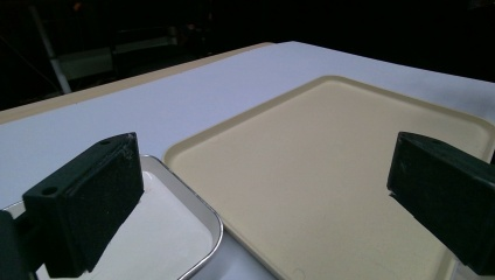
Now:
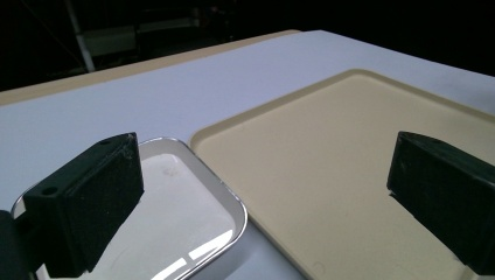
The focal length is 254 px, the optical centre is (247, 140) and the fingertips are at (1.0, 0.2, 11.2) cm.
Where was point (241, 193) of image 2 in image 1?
[216, 204]
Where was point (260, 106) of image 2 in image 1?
[235, 117]
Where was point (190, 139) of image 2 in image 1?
[164, 154]
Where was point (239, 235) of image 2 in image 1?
[215, 248]
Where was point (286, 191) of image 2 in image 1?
[263, 199]
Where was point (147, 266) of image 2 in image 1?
out of view
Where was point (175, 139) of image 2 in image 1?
[149, 155]
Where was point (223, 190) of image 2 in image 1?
[198, 203]
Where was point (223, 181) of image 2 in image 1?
[198, 194]
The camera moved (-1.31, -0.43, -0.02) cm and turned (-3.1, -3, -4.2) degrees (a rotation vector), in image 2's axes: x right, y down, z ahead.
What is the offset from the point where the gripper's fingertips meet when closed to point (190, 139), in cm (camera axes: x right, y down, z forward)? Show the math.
In image 1: (164, 154)
Lens distortion: small
With the camera's turn undone = (164, 154) rotated by (3.1, 3, 4.2) degrees = (178, 135)
Parallax in x = 178 - 190 = -12 px
Pixels from centre = 178 - 247 = -69 px
Depth = (focal length · move right - pixels from centre · move ahead) / parallax = (254 · (-1.31) - (-69) · (-0.02)) / (-12) = (-332.74 - 1.38) / (-12) = -334.12 / (-12) = 27.8 cm
Right of the camera = (x - centre x) · depth / focal length = (190 - 247) · 27.8 / 254 = -6.2 cm
Down from the camera = (y - centre y) · depth / focal length = (139 - 140) · 27.8 / 254 = -0.1 cm
From the fingertips = (right, down, depth) - fingertips = (-6.2, -0.1, 27.8) - (1.0, 0.2, 11.2) = (-7.2, -0.3, 16.6) cm
Would closing now pinch that exact spot? no
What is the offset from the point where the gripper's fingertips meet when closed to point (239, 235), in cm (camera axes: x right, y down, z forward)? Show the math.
In image 1: (215, 248)
Lens distortion: small
With the camera's turn undone = (215, 248) rotated by (3.1, 3, 4.2) degrees = (222, 229)
Parallax in x = 222 - 239 = -17 px
Pixels from centre = 222 - 247 = -25 px
Depth = (focal length · move right - pixels from centre · move ahead) / parallax = (254 · (-1.31) - (-25) · (-0.02)) / (-17) = (-332.74 - 0.5) / (-17) = -333.24 / (-17) = 19.6 cm
Right of the camera = (x - centre x) · depth / focal length = (239 - 247) · 19.6 / 254 = -0.6 cm
Down from the camera = (y - centre y) · depth / focal length = (235 - 140) · 19.6 / 254 = 7.3 cm
From the fingertips = (right, down, depth) - fingertips = (-0.6, 7.3, 19.6) - (1.0, 0.2, 11.2) = (-1.6, 7.1, 8.4) cm
Would closing now pinch that exact spot? no
